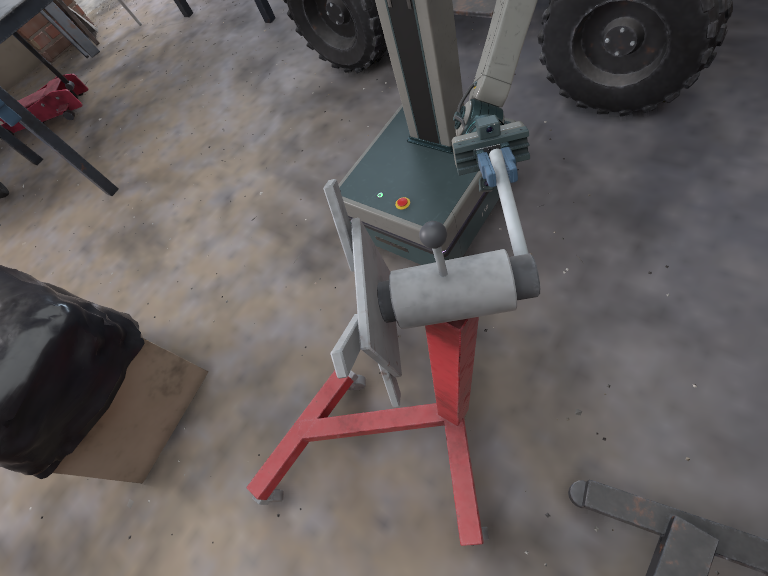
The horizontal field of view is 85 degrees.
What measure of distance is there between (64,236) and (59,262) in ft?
0.562

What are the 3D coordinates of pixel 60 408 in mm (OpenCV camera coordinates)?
(-802, 299, 1047)

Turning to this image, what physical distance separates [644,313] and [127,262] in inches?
81.10

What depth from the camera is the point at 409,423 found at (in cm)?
111.1

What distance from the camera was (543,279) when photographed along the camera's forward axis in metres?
1.366

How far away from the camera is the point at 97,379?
43.23 inches

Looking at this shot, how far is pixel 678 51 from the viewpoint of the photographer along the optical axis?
1311 millimetres

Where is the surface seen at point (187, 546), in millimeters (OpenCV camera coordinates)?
(-581, 764, 1248)

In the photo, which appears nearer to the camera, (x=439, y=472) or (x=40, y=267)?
(x=439, y=472)

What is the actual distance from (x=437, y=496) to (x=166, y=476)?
34.78 inches

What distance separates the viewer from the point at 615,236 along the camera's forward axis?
137.3cm

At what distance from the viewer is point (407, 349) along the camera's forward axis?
137.0 cm

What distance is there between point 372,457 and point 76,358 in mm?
824

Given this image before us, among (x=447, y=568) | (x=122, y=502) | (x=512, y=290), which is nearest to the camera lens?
(x=512, y=290)

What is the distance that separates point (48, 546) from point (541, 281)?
180.5 centimetres

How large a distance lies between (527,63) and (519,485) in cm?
172.7

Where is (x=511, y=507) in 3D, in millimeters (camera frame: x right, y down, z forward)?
(328, 565, 1087)

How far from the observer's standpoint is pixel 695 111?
1528 millimetres

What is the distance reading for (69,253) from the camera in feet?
6.779

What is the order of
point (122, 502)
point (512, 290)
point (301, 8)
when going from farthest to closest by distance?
point (301, 8), point (122, 502), point (512, 290)

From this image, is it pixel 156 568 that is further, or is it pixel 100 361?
pixel 156 568

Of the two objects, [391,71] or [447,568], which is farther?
[391,71]

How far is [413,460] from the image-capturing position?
120.2 centimetres
